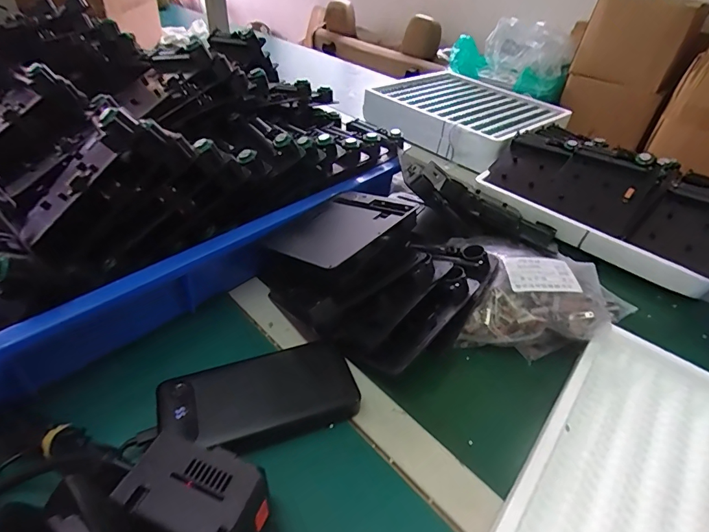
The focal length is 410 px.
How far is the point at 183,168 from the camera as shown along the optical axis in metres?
0.35

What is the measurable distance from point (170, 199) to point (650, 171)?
0.60 meters

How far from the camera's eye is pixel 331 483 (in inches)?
12.13

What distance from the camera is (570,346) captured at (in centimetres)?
41.8

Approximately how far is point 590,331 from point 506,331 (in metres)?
0.08

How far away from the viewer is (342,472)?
31.6 centimetres

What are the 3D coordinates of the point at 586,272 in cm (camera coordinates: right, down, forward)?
(25.8, 0.7, 45.8)

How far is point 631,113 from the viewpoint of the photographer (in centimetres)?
178.2

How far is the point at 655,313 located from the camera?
51.6 centimetres

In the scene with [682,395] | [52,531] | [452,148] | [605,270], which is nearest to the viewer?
[52,531]

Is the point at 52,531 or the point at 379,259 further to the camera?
the point at 379,259

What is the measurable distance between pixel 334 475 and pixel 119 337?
22.0cm

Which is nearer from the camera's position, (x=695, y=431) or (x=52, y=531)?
(x=52, y=531)

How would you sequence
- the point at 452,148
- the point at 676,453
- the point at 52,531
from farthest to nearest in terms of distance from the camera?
the point at 452,148, the point at 676,453, the point at 52,531

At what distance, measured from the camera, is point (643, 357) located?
1.322 ft

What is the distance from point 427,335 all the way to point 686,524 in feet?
0.73

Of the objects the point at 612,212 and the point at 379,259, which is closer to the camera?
the point at 379,259

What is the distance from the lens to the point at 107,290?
32.6 centimetres

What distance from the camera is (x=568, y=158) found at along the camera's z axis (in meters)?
0.62

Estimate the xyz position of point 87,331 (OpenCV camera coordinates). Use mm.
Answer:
(-207, 51, 318)

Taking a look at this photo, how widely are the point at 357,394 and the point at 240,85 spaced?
395mm

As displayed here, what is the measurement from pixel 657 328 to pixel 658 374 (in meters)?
0.16

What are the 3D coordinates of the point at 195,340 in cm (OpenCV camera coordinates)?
(-15.5, 7.3, 40.0)
